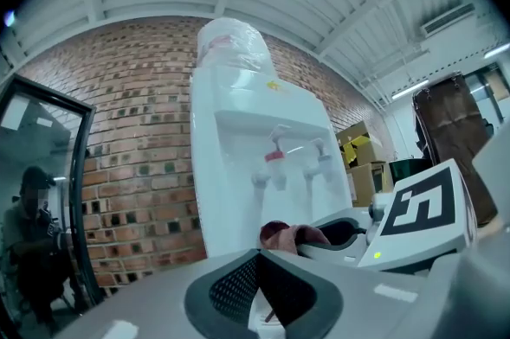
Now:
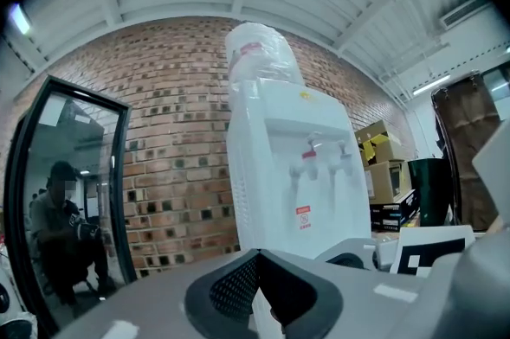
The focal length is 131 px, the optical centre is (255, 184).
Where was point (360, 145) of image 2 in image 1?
[341, 148]
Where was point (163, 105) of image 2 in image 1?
[131, 106]
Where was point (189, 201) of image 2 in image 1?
[154, 213]
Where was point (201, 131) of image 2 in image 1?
[168, 133]
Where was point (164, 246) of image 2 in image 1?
[130, 263]
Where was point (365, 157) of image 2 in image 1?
[346, 160]
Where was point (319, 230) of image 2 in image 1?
hidden
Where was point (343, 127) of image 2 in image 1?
[321, 125]
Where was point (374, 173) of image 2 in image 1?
[356, 176]
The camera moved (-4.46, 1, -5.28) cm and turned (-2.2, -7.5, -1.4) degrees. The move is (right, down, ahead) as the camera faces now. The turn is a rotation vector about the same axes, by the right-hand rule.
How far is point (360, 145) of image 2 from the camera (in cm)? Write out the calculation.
In image 1: (341, 148)
Lens distortion: too large to triangulate
Depth ≈ 64.5 cm
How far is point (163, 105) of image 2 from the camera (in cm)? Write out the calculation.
In image 1: (131, 106)
Lens distortion: too large to triangulate
Depth ≈ 53.0 cm
